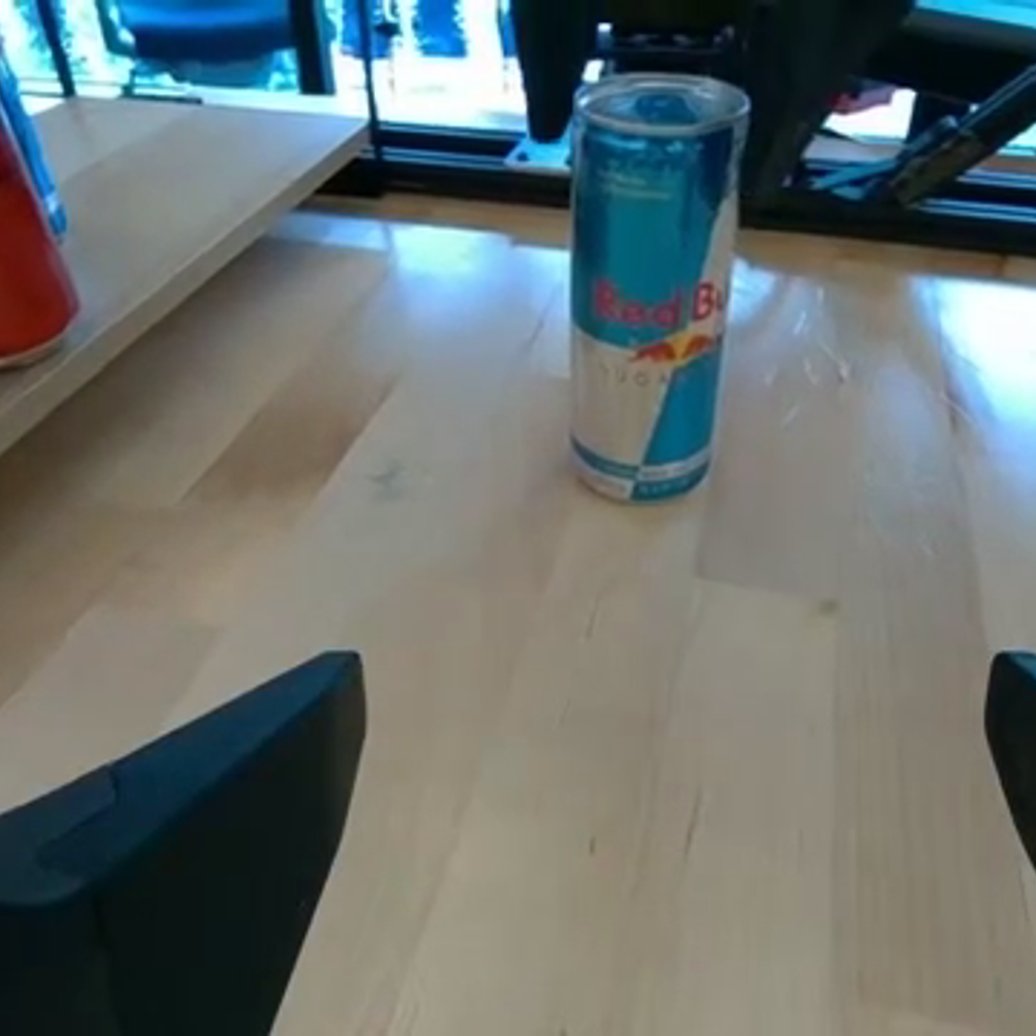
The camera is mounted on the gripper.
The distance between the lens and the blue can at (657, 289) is 11.0 inches.
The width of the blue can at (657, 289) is 2.0 inches.
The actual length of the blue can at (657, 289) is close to 5.4 inches.
